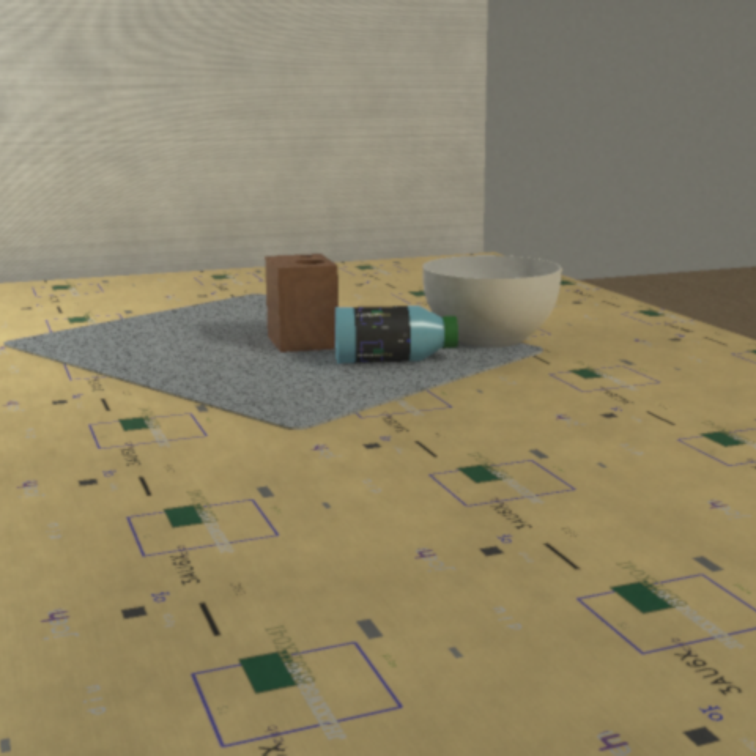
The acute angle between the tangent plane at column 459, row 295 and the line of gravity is 6 deg.
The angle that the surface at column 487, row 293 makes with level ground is 86 deg.
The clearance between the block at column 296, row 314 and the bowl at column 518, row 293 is 8 centimetres.
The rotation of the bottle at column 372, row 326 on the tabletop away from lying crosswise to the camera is 5 deg.
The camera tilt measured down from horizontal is 15 deg.
